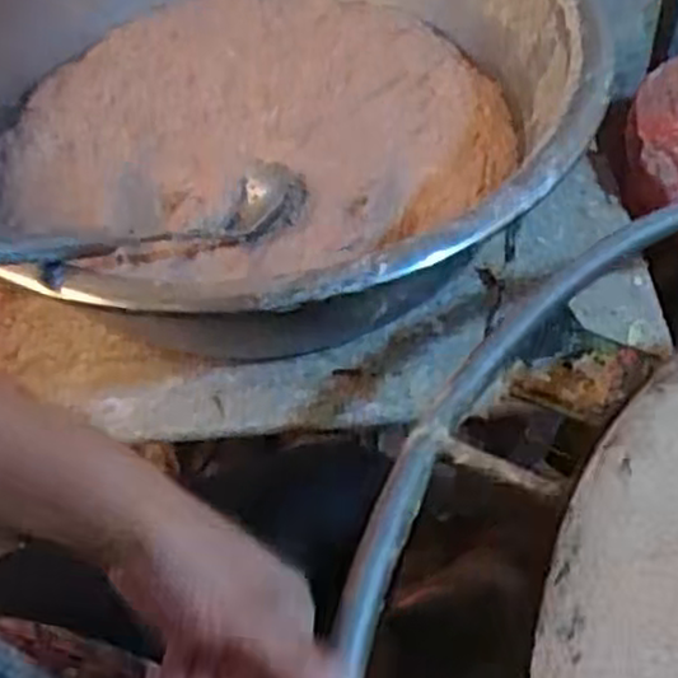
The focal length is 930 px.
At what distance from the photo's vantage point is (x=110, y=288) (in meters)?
0.611

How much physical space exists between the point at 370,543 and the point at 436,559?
844 mm

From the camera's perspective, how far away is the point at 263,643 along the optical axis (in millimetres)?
403

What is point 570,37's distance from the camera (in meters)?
0.775

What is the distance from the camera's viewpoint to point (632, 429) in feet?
1.583

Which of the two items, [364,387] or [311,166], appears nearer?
[364,387]

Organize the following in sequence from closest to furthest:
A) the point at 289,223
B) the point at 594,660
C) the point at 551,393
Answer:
the point at 594,660
the point at 551,393
the point at 289,223

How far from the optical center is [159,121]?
36.51 inches

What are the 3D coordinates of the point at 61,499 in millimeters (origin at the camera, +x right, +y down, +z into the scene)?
(-125, 72, 423)

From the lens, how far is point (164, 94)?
3.093ft

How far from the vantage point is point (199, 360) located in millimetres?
789

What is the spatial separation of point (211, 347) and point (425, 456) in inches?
12.91

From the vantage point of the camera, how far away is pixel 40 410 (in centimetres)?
43.1

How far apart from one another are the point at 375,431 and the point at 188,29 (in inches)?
19.88

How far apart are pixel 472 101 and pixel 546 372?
30.1 centimetres

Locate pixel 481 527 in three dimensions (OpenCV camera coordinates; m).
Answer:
(0.203, 0.267, 1.327)

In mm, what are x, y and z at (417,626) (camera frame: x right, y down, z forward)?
(94, 342, 1116)

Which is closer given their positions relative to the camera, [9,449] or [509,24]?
[9,449]

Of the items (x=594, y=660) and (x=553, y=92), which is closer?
(x=594, y=660)

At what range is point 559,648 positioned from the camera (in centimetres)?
41.9

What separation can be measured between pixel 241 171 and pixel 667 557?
57.6 centimetres

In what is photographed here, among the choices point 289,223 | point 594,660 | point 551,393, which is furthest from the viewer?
point 289,223

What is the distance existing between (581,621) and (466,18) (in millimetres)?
684
